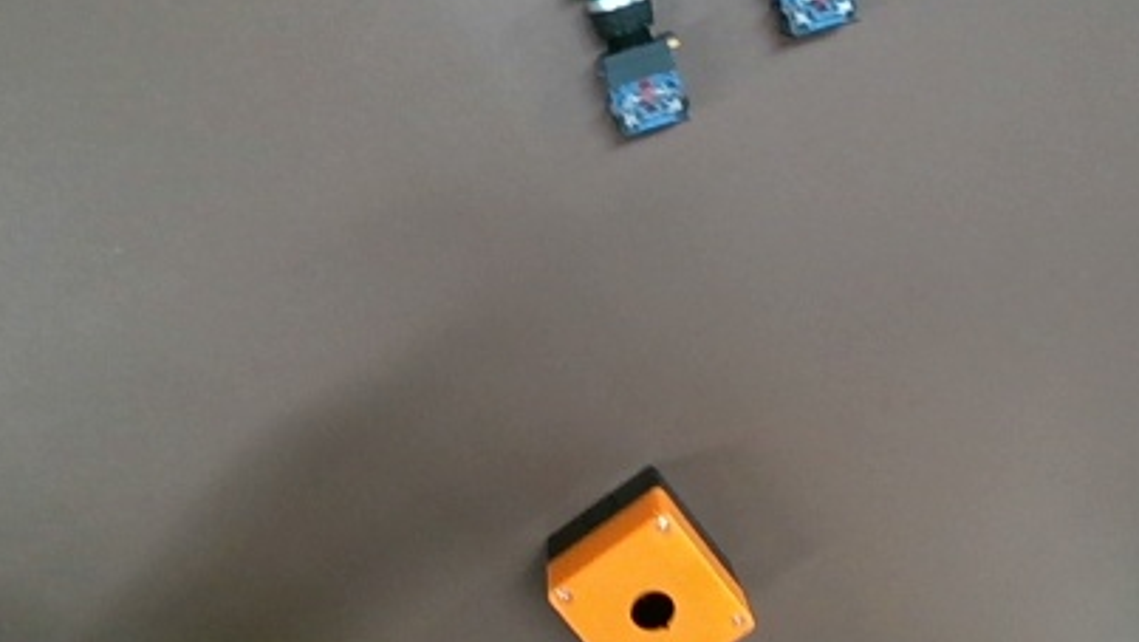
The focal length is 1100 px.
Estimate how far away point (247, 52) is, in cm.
51.3
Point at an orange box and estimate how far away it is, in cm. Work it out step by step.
Location: (645, 592)
Endpoints: (580, 634), (707, 543)
Apparent size = sqrt((707 - 580)^2 + (634 - 543)^2) = 156 px
Physical size ≈ 7.5 cm
Distance = focal length * physical size / apparent size = 1100 * 7.5 / 156 = 52.9 cm
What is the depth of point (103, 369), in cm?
53.8
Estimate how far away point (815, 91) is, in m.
0.547
